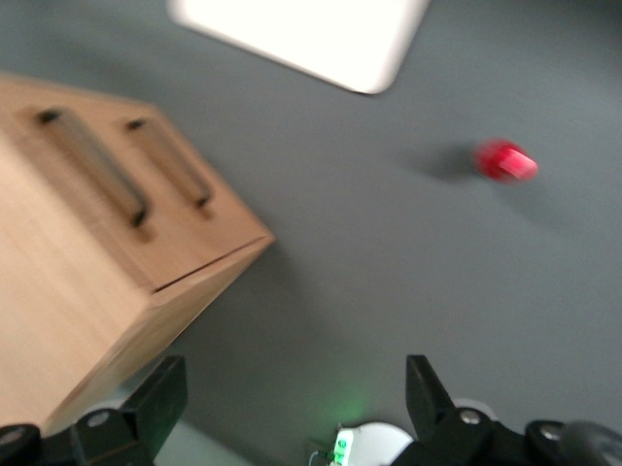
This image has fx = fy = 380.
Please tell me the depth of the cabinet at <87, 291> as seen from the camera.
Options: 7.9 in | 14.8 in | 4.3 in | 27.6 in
14.8 in
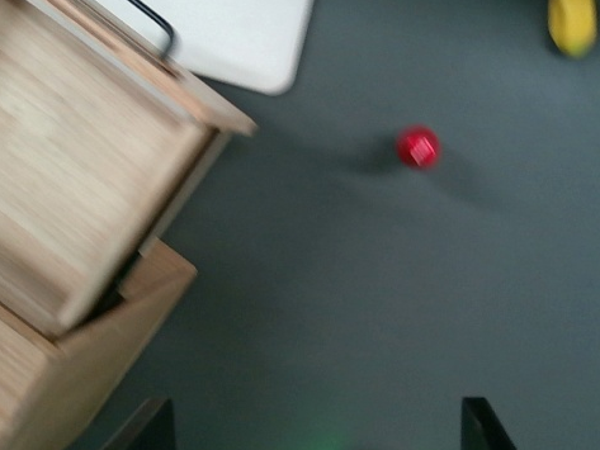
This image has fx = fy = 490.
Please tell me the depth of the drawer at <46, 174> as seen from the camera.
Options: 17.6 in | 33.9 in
17.6 in
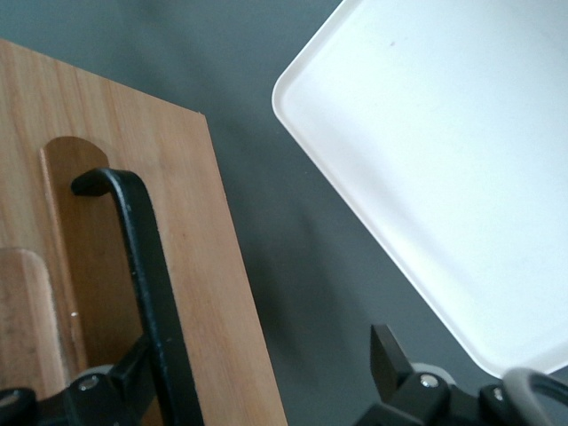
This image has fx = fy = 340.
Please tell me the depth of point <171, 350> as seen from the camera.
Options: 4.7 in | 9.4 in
4.7 in
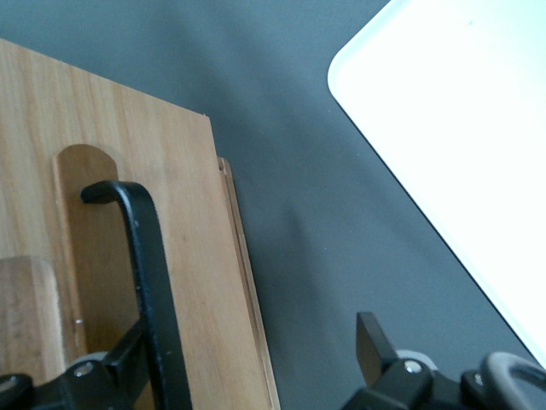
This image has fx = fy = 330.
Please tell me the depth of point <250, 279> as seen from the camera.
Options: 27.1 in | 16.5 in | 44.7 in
16.5 in
